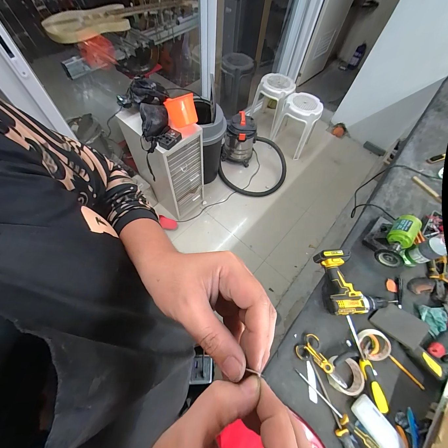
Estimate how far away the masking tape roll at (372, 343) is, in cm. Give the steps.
Edge pixels: (359, 344), (391, 344)
Real size across the line of sight: about 9.4 cm
Apparent size = 391 - 359 = 32 px
Focal length: about 210 px
Distance from the camera = focal length * real size / apparent size = 210 * 9.4 / 32 = 61.7 cm
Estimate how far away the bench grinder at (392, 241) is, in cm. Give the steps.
Edge pixels: (408, 214), (382, 265)
Real size across the line of sight: about 21.1 cm
Apparent size = sqrt((408 - 382)^2 + (265 - 214)^2) = 57 px
Distance from the camera = focal length * real size / apparent size = 210 * 21.1 / 57 = 77.7 cm
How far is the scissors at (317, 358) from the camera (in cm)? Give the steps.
Edge pixels: (309, 333), (344, 389)
Real size across the line of sight: about 18.7 cm
Apparent size = sqrt((344 - 309)^2 + (389 - 333)^2) = 66 px
Distance from the camera = focal length * real size / apparent size = 210 * 18.7 / 66 = 59.5 cm
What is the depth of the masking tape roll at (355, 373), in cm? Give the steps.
Edge pixels: (348, 358), (349, 396)
Real size across the line of sight: about 10.8 cm
Apparent size = sqrt((349 - 348)^2 + (396 - 358)^2) = 38 px
Distance from the camera = focal length * real size / apparent size = 210 * 10.8 / 38 = 59.7 cm
